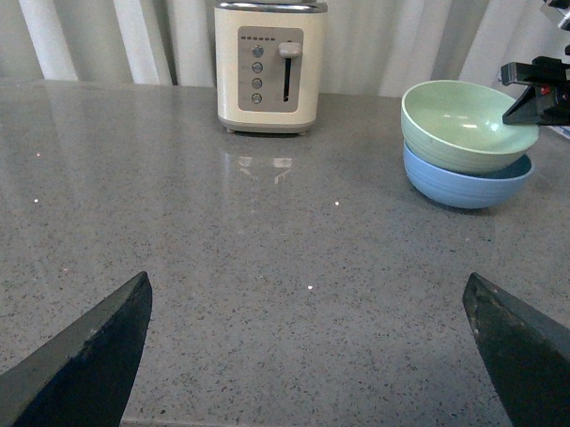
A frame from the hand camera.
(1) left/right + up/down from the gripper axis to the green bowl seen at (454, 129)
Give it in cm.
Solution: 21.8 centimetres right and 7.6 centimetres down
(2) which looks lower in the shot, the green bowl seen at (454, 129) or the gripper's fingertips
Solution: the gripper's fingertips
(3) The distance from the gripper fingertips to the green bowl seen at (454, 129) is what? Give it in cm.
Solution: approx. 43.1 centimetres
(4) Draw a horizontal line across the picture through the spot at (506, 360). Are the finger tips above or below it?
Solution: above
